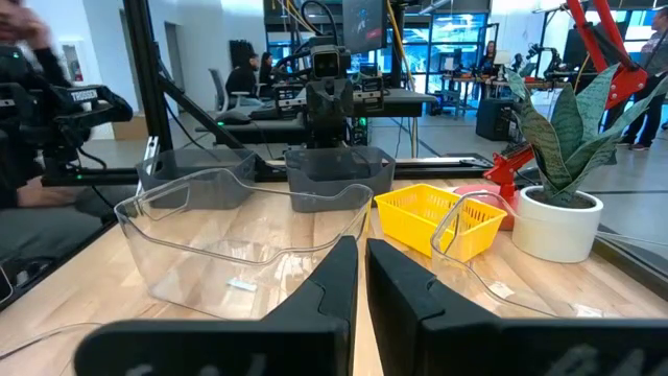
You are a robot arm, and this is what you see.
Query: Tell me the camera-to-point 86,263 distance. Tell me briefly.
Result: Roughly 0.451 m.
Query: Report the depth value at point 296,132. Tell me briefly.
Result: 1.100 m from the camera.
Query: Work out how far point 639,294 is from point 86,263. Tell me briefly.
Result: My estimate is 0.683 m.
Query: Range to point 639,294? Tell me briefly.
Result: Roughly 0.382 m from the viewpoint.
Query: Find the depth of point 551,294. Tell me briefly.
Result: About 0.382 m.
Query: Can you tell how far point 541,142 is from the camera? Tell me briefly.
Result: The camera is 0.418 m from point 541,142.
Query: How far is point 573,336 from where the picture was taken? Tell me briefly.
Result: Maybe 0.036 m.
